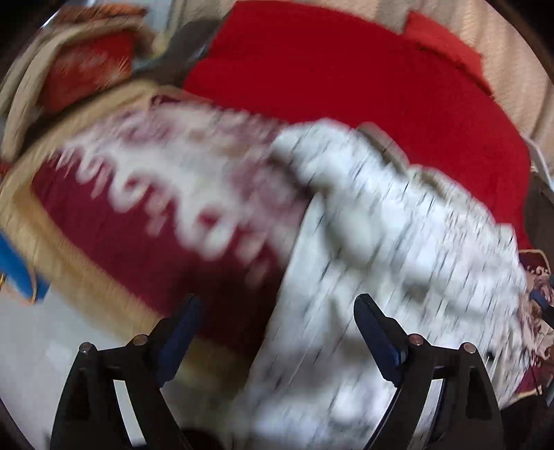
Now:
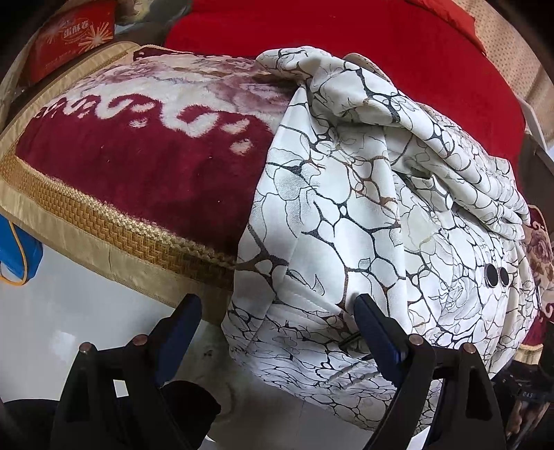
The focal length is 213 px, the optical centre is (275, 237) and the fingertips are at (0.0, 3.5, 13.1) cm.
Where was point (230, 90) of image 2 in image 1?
[244, 187]
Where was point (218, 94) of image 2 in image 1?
[233, 192]
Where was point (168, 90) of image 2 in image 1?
[184, 177]
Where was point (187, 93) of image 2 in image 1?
[203, 185]
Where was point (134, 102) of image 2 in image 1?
[150, 188]
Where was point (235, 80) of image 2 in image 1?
[249, 169]
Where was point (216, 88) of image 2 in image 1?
[231, 184]
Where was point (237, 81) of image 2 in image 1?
[250, 172]
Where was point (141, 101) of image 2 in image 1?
[157, 189]
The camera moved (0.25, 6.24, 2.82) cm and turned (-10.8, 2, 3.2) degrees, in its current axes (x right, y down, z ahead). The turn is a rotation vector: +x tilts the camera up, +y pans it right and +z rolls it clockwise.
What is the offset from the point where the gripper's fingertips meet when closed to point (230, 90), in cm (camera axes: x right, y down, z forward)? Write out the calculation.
Match in image 1: (244, 187)
Lens distortion: too large to triangulate
Estimated depth ≈ 19.6 cm
Right of the camera ≈ -5.1 cm
Down from the camera ≈ -16.7 cm
Offset = (right, down, depth) - fingertips = (-5.1, -16.7, 19.6) - (0.0, 3.5, 13.1) = (-5.1, -20.2, 6.5) cm
Would closing now pinch that exact spot? no
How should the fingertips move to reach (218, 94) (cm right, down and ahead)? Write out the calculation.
Match in image 1: (233, 192)
Lens distortion: too large to triangulate
Estimated depth ≈ 18.5 cm
Right of the camera ≈ -6.1 cm
Down from the camera ≈ -15.3 cm
Offset = (right, down, depth) - fingertips = (-6.1, -15.3, 18.5) - (0.0, 3.5, 13.1) = (-6.1, -18.8, 5.4) cm
Would closing now pinch that exact spot? no
